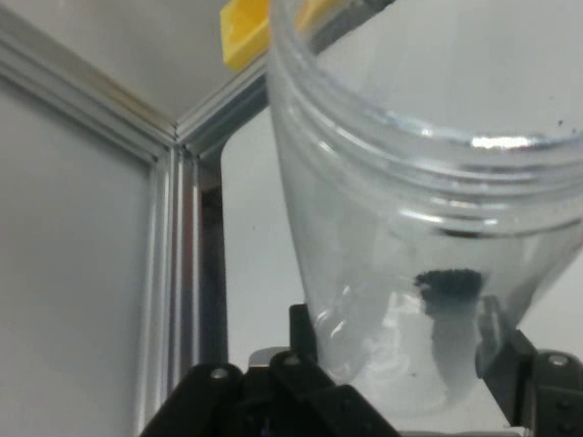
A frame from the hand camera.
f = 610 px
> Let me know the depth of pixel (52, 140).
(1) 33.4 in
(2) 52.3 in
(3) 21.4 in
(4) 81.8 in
(1) 33.4 in
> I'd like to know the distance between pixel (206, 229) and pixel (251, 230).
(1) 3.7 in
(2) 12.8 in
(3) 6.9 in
(2) 12.8 in
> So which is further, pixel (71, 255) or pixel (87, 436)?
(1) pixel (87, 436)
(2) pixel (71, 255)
(2) pixel (71, 255)
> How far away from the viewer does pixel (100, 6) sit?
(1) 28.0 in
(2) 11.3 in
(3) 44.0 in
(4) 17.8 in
(3) 44.0 in
